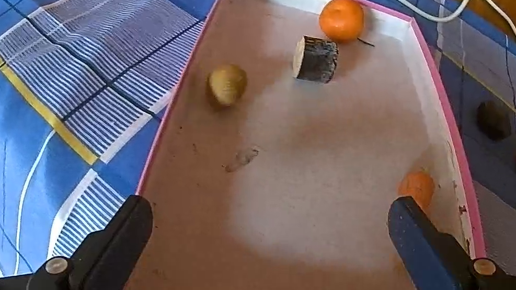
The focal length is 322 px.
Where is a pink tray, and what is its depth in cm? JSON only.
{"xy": [188, 73], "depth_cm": 18.4}
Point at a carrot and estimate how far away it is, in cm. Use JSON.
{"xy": [417, 188], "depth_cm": 17.3}
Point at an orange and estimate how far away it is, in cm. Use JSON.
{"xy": [341, 19], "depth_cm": 25.7}
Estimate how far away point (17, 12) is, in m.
0.222
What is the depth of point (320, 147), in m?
0.198
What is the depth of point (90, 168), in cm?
15.6
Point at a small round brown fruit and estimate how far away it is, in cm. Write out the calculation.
Position in the image: (226, 85)
Opposite edges: (226, 64), (226, 107)
Apparent size = 107 − 64 = 43 px
Physical size ≈ 2.6 cm
Depth = focal length × physical size ÷ apparent size = 322 × 2.6 ÷ 43 = 19.5 cm
